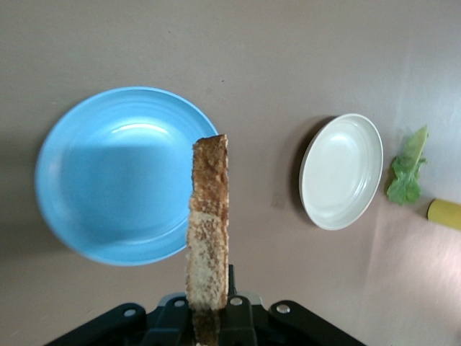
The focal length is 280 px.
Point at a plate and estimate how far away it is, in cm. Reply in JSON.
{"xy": [114, 167], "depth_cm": 29.9}
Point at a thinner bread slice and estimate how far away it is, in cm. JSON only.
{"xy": [207, 277], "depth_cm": 10.7}
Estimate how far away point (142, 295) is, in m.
0.355
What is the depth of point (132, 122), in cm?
30.0
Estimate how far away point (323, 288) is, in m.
0.543
